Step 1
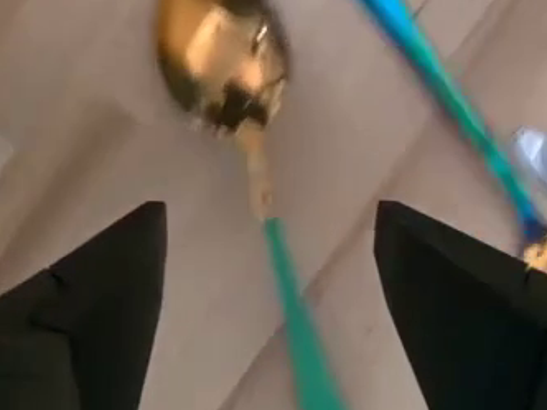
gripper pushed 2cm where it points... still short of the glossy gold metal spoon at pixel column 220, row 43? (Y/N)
Y

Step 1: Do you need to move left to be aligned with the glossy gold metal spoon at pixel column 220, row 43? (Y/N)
Y

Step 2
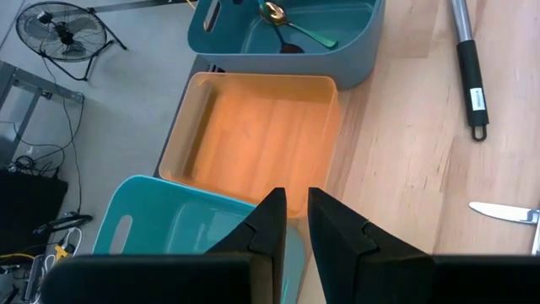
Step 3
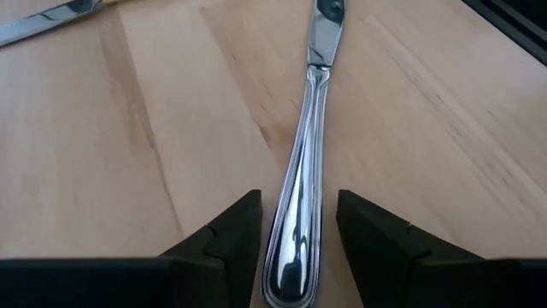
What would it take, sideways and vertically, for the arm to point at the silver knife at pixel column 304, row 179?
Right: 0.1cm, up: 1.1cm

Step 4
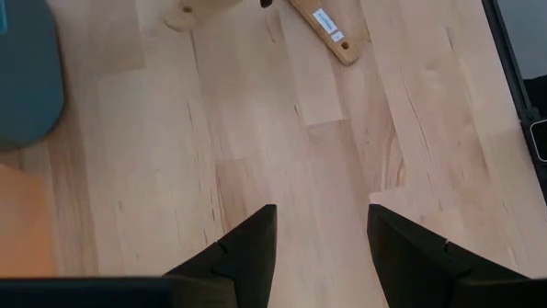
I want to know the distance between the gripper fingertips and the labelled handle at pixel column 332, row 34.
Approximately 25.0cm

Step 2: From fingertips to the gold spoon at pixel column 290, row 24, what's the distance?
Approximately 44.9cm

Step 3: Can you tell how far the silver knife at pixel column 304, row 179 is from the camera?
Approximately 10.7cm

